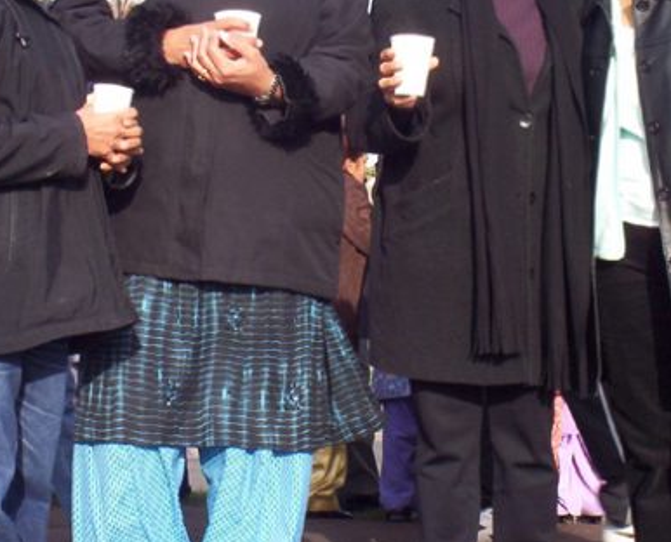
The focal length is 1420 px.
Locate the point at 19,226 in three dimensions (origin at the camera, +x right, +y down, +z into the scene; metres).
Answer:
(-0.72, -0.10, 3.26)

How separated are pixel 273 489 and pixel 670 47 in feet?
5.08

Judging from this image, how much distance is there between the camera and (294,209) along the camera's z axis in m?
3.81

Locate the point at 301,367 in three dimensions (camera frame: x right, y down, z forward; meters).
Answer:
(-0.09, 0.26, 3.86)

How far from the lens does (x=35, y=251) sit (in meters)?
3.27

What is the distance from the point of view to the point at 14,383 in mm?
3284

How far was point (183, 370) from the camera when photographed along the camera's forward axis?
378cm

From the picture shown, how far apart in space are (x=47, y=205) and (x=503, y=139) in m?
1.25

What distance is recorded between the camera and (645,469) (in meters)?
3.71

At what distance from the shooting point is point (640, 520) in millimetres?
3738

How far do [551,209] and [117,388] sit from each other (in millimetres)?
1244

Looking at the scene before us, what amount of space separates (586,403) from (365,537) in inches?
41.3

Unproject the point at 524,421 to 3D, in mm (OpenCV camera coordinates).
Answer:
(520, 413, 3940)

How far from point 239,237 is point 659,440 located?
1.20 m

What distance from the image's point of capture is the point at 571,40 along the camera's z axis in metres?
3.86

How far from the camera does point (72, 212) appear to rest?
11.2 feet

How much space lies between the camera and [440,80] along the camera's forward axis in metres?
3.88

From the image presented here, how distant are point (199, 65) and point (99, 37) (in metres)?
0.31
